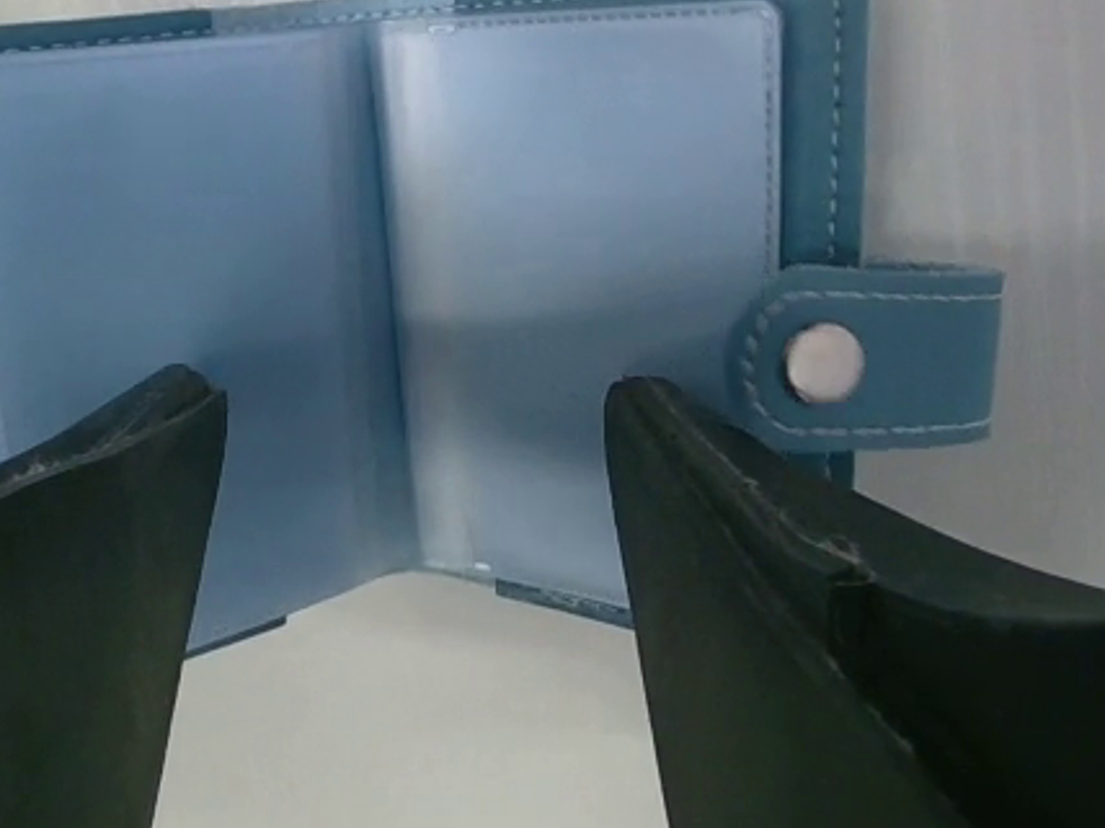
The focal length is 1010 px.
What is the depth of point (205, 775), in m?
0.229
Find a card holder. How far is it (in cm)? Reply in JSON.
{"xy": [414, 220], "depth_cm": 15.3}
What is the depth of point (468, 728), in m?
0.205
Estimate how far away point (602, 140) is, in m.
0.142
